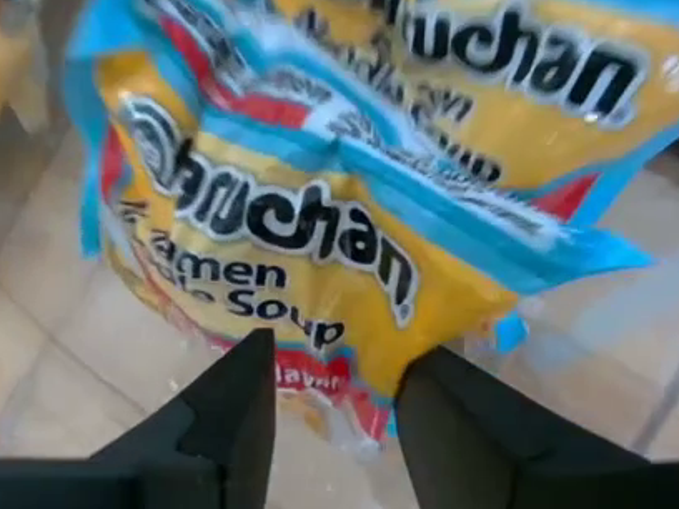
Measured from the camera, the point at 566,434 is 6.6 cm away.
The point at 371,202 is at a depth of 9.9 cm.
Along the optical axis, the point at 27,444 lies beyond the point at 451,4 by 8.7 cm.
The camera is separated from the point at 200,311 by 11.8 cm.
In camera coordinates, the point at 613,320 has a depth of 19.3 cm.
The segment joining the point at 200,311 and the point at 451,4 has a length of 8.4 cm.
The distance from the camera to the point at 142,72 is 10.9 cm.
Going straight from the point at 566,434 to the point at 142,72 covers 10.1 cm.
